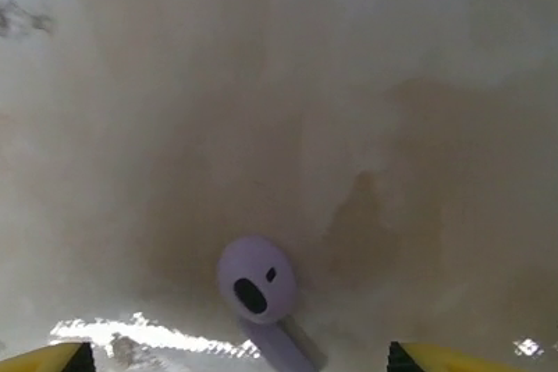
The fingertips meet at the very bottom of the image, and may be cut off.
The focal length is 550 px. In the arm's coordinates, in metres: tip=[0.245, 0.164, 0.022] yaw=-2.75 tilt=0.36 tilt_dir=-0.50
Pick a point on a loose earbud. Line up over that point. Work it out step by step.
Loose earbud: at (259, 290)
Spot straight below the gripper: (255, 340)
Error right in the picture ≈ 0.003 m
Error up in the picture ≈ 0.014 m
Picture right, in the arm's axes = (cos(yaw), sin(yaw)) = (cos(-2.75), sin(-2.75)) = (-0.924, -0.382)
Picture up, in the arm's axes = (-sin(yaw), cos(yaw)) = (0.382, -0.924)
Move = error right · picture right + error up · picture up = 0.003 · (-0.924, -0.382) + 0.014 · (0.382, -0.924) = (0.003, -0.014) m
Target = tip + move = (0.245, 0.164) + (0.003, -0.014) = (0.248, 0.150) m
Distance to move = √(0.003² + (-0.014)²) = 0.014 m
Lined up already (within 0.02 m)? 0.014 < 0.02, so yes
